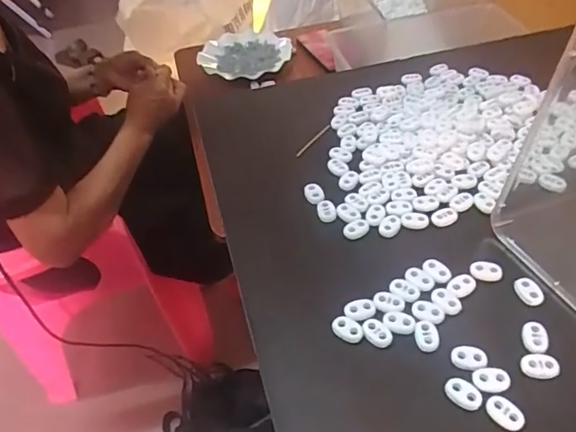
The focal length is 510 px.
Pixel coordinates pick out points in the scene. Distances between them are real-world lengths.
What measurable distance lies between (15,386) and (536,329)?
105.0 centimetres

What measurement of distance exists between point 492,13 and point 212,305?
0.818 metres

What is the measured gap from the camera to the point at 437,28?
89.4 cm

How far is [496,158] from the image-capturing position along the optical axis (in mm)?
462

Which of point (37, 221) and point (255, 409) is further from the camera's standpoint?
point (255, 409)

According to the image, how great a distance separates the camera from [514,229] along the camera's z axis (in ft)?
1.309

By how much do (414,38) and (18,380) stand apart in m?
1.028

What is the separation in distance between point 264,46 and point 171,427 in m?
0.840

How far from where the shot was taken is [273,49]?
3.517ft

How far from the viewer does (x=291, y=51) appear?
1.102 m

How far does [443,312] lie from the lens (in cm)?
35.9

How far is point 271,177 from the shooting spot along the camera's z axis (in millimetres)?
957

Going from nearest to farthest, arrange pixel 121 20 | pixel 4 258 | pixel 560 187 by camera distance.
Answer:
pixel 560 187
pixel 4 258
pixel 121 20

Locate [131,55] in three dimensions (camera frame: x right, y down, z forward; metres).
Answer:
(-0.283, -0.292, 0.927)

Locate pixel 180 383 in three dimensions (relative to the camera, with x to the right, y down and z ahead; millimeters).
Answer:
(-240, 374, 1136)

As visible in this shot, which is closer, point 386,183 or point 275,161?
point 386,183

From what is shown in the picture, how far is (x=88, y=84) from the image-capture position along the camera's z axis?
3.272 feet

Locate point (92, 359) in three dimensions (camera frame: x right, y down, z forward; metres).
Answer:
(-0.415, 0.304, 1.080)

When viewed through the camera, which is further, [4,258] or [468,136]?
[4,258]

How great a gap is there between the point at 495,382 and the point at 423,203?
163mm

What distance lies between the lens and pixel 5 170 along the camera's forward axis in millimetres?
739

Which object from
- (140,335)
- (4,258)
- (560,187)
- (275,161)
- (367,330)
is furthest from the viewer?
(140,335)

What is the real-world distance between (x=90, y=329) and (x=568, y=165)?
91.1cm
